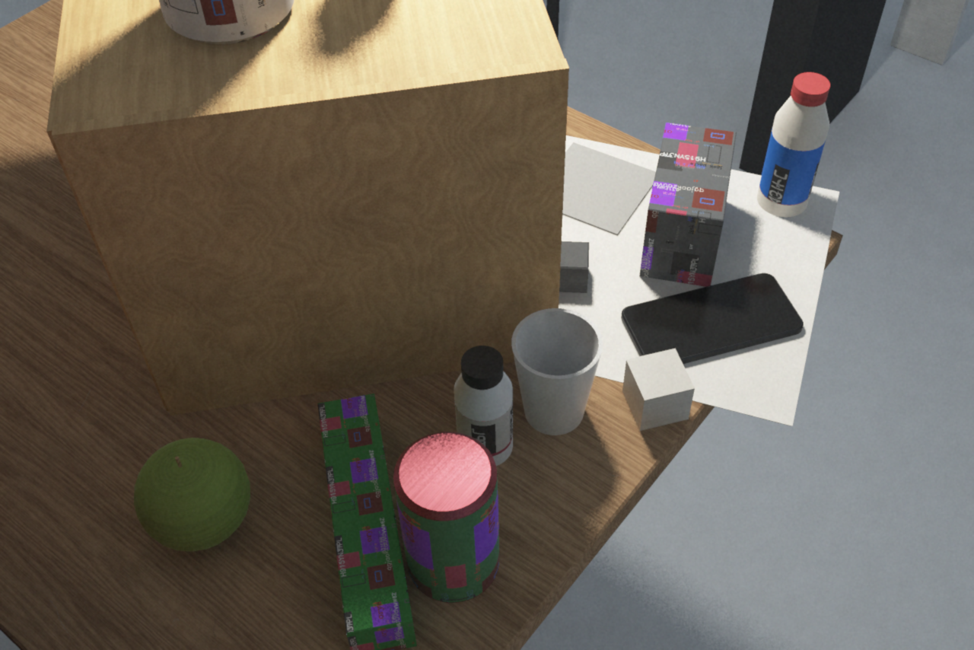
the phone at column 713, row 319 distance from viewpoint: 91cm
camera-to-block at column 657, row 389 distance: 82cm
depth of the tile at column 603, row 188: 102cm
